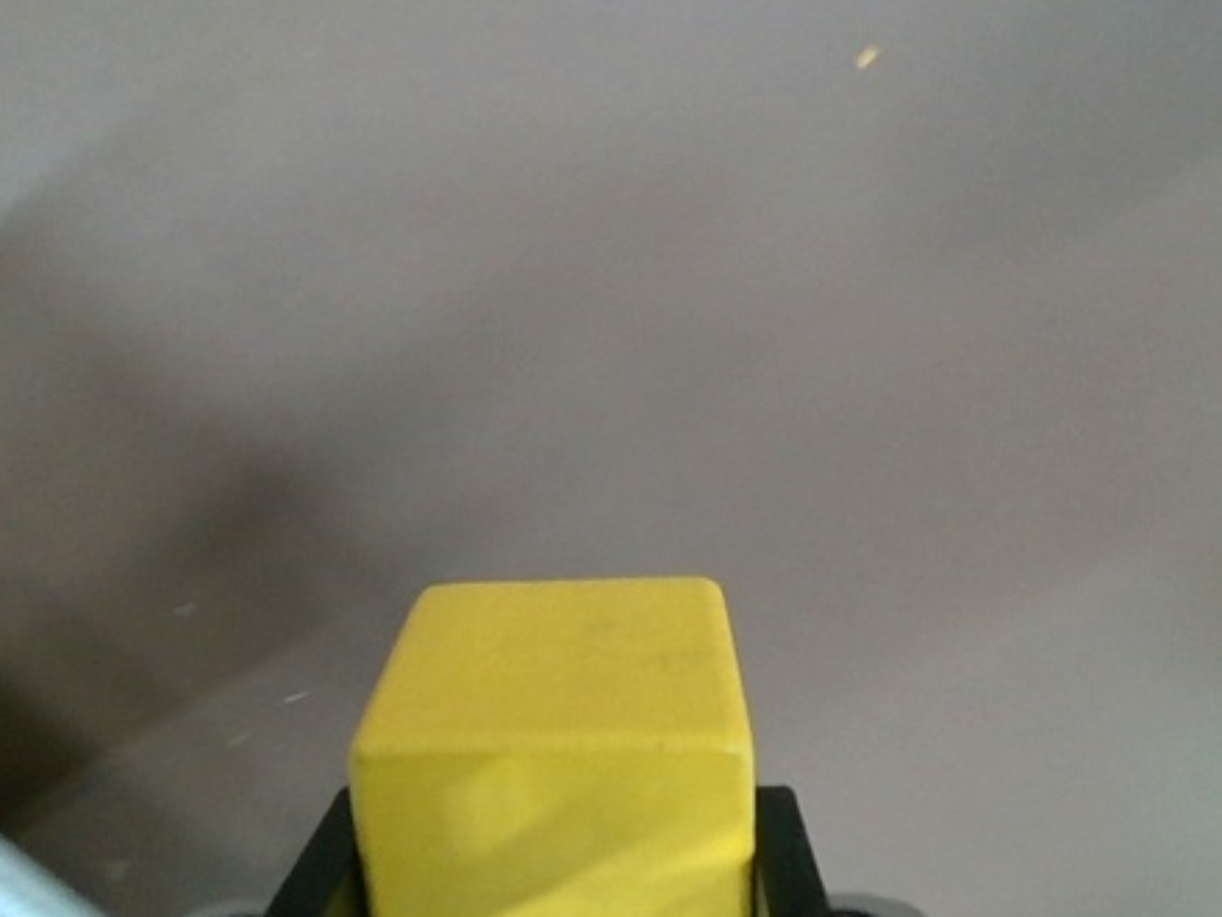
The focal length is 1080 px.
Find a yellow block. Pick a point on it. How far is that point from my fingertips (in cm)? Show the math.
Where the fingertips would meet: at (566, 837), depth: about 16.4 cm
Yellow block: at (554, 748), depth: about 12.2 cm
Forward = object depth - fingertip depth = 12.2 - 16.4 = -4.2 cm
Right of the fingertips: about 0.1 cm
Down from the fingertips: about -2.5 cm
Distance = sqrt(forward^2 + right^2 + down^2) = sqrt((-4.2)^2 + 0.1^2 + (-2.5)^2) = 4.9 cm
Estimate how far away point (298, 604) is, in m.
0.408
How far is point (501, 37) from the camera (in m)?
0.331
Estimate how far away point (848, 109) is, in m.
0.345
